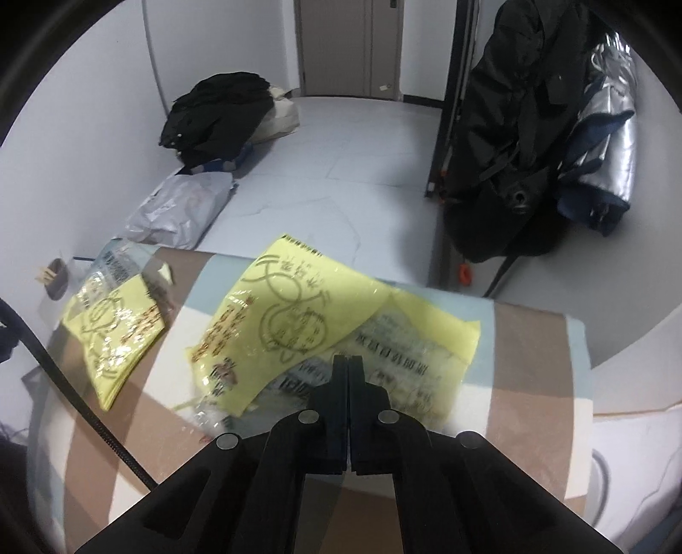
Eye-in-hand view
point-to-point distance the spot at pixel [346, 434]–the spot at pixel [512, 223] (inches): 11.0
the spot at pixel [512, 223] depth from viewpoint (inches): 9.5
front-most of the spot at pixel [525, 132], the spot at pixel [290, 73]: spot at pixel [525, 132]
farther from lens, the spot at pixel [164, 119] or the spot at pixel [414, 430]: spot at pixel [164, 119]
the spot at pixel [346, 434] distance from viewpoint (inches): 2.8
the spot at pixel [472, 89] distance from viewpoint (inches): 7.5
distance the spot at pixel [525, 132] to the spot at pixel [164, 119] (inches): 51.6
